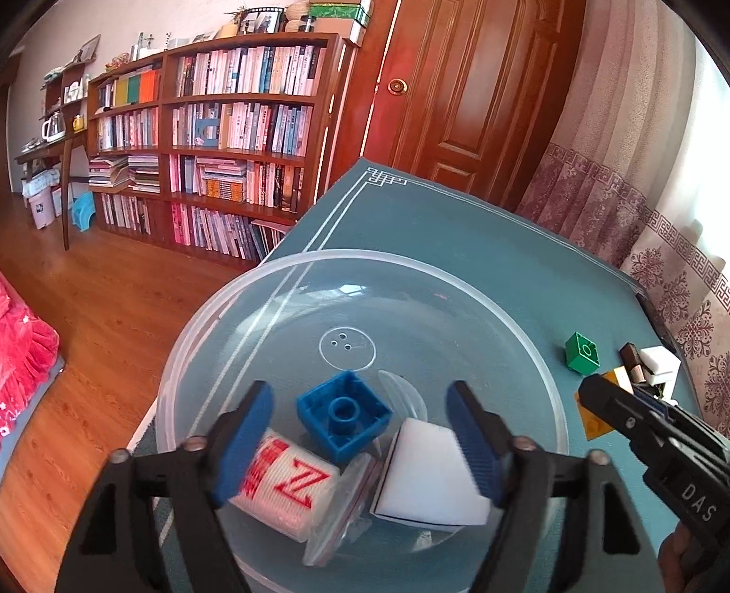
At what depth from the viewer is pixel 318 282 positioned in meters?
0.20

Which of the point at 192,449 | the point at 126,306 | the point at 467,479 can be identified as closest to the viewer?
the point at 192,449

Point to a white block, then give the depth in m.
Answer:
[431,477], 0.105 m

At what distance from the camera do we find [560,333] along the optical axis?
25.6 centimetres

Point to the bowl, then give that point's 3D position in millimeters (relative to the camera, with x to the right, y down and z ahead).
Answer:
(474, 333), at (81, 26, 200)

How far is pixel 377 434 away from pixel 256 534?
0.08 meters

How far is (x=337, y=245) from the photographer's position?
28.4 cm

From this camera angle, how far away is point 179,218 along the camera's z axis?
4.113 ft

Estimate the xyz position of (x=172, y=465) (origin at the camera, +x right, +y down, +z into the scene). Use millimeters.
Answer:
(-54, 47, 57)

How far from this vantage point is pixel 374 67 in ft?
2.87

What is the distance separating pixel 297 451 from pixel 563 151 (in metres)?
0.98

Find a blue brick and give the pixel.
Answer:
(344,421)

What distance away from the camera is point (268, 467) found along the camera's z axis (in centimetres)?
8.9

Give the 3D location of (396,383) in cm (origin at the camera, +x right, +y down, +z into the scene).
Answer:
(2.0, 5.3, 17.2)

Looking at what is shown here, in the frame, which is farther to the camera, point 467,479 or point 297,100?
point 297,100

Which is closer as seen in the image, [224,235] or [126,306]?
[126,306]

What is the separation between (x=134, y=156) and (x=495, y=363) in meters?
1.77

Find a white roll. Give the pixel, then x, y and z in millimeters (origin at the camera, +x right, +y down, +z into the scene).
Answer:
(289, 486), at (-27, 69, 86)

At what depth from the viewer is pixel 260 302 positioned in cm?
17.2

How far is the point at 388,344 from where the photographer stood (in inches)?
7.63
